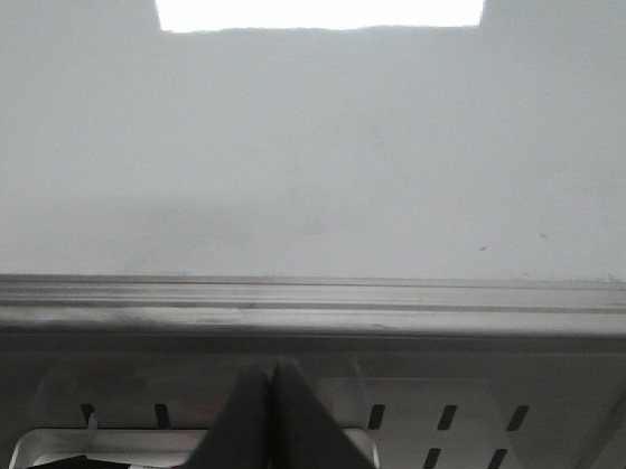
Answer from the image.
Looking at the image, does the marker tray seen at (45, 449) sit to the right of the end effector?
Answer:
No.
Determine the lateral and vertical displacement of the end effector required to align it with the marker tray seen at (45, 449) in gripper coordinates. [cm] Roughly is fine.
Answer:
Shift 13 centimeters to the left and 15 centimeters down.
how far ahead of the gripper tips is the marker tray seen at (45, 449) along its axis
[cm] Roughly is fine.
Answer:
It's 17 centimeters.
